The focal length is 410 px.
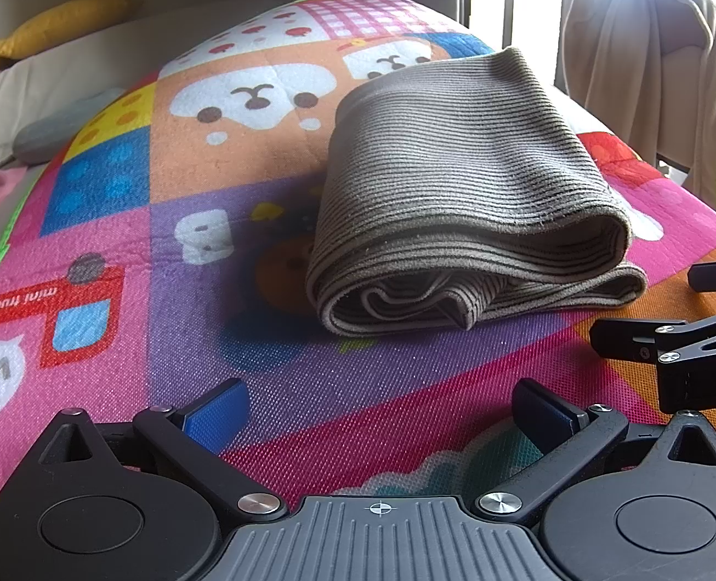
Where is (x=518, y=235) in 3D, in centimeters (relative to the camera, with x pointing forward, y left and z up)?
(15.9, -6.5, 2.3)

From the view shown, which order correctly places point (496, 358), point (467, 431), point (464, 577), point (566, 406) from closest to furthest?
point (464, 577) → point (566, 406) → point (467, 431) → point (496, 358)

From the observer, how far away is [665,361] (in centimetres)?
11.1

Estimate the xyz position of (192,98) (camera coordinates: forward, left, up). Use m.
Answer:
(0.324, 0.152, 0.173)

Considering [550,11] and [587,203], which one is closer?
[587,203]

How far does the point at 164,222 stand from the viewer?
0.253 m

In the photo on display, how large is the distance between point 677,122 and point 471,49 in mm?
783

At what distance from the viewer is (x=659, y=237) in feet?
0.819

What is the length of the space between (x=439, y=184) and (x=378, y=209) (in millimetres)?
29

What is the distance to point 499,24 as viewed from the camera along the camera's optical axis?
2.648 metres

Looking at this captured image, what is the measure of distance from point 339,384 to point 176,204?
0.179 meters

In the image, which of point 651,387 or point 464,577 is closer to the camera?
point 464,577

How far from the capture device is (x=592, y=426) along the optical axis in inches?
3.12

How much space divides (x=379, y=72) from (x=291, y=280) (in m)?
0.257

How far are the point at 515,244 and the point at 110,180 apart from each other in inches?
11.46

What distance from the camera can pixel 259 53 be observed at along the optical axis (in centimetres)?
37.3

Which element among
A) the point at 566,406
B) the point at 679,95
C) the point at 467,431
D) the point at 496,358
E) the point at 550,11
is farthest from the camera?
the point at 550,11

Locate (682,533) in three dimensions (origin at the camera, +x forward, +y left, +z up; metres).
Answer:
(0.040, -0.050, -0.038)

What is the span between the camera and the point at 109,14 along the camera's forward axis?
0.780 metres

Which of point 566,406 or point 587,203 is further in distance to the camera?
point 587,203

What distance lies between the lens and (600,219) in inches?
5.96

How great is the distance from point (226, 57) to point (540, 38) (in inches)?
112.90

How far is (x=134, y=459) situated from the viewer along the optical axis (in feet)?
0.290
